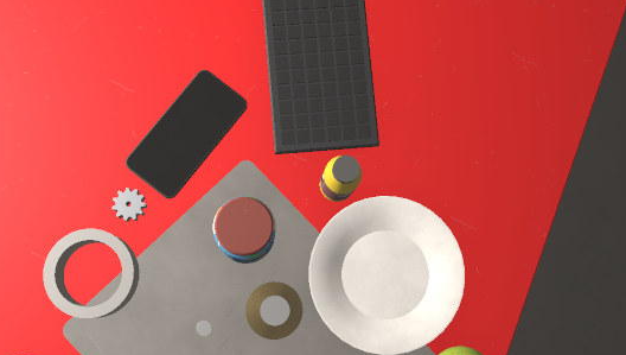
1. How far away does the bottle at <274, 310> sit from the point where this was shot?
36.5 inches
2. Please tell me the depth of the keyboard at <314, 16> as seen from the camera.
45.2 inches
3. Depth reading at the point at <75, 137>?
44.3 inches
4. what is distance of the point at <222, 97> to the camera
44.6 inches
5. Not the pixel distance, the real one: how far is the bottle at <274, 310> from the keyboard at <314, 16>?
16.0 inches
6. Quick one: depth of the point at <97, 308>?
41.3 inches
